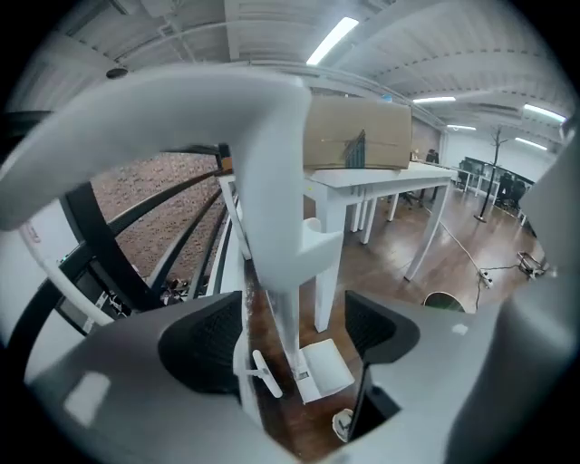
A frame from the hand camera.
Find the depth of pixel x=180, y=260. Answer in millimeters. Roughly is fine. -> 3056
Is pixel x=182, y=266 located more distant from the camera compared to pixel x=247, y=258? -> yes
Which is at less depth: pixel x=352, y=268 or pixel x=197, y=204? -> pixel x=352, y=268
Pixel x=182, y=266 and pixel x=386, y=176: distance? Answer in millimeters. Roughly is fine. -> 4474
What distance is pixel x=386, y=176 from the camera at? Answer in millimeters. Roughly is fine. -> 221
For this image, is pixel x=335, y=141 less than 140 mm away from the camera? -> no
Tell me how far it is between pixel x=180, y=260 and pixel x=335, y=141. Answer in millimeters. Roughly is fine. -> 4285
